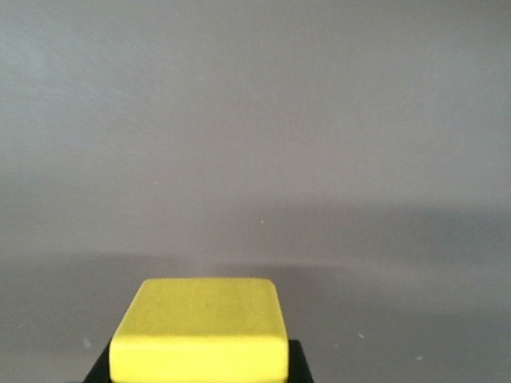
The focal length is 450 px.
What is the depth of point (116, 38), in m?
0.237
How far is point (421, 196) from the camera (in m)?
0.249
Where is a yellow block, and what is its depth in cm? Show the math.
Position in the image: (201, 348)
Edge pixels: (111, 377), (285, 377)
Apparent span = 285 − 111 = 174 px
Actual span ≈ 5.0 cm
Distance = focal length × actual span ÷ apparent span = 450 × 5.0 ÷ 174 = 12.9 cm
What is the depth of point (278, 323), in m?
0.140
